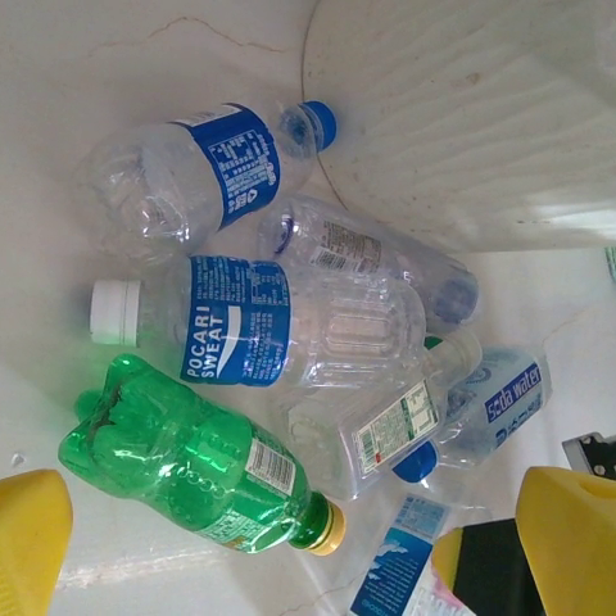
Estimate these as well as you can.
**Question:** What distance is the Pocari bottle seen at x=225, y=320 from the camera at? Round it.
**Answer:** The camera is 22 cm from the Pocari bottle seen at x=225, y=320.

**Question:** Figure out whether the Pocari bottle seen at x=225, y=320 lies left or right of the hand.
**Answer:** Confirmed: left.

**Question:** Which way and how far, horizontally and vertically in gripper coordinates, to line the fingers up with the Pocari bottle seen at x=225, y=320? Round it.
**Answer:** The sideways and vertical offset from the gripper's axis to the Pocari bottle seen at x=225, y=320 is 3 cm left and 3 cm down.

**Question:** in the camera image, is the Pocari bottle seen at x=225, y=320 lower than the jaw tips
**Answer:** No.

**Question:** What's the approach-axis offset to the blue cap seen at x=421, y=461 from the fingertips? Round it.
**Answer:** It's 19 cm.

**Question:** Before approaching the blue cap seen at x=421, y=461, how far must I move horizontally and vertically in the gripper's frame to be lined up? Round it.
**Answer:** To center the blue cap seen at x=421, y=461 on the tool axis, the gripper moves 9 cm right and 16 cm down.

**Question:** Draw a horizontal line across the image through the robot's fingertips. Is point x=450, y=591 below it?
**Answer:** Yes.

